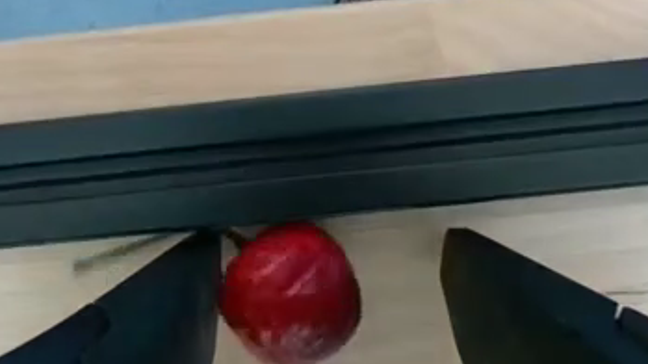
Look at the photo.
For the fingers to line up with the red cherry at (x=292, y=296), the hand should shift five millimetres left.
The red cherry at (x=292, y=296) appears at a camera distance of ninety-four millimetres.
